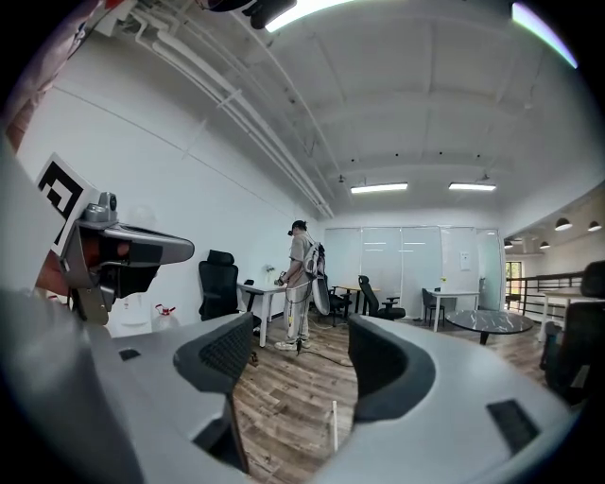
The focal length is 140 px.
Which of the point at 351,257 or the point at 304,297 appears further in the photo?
the point at 351,257

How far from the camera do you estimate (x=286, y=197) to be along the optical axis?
302.8 centimetres

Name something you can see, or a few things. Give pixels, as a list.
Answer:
- white rod [335,427]

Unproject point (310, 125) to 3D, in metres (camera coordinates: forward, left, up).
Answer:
(2.288, -0.177, 2.355)

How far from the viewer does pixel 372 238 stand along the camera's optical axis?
363.0 cm

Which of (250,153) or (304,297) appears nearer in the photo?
(304,297)

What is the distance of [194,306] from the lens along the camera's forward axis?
1310 millimetres

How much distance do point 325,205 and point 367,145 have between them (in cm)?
170.1

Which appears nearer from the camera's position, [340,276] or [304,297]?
[304,297]

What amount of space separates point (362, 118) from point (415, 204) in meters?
2.655

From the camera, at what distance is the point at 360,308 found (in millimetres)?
3288

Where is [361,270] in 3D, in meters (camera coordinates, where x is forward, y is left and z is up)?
(3.584, -1.593, -0.659)

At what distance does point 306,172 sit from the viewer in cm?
359.0

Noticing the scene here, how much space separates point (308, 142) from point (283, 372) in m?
3.858

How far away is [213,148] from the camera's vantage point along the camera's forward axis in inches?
57.20

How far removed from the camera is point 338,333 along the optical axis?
7.075 feet

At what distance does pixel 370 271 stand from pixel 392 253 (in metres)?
0.754

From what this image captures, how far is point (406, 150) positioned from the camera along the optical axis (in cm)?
237.4
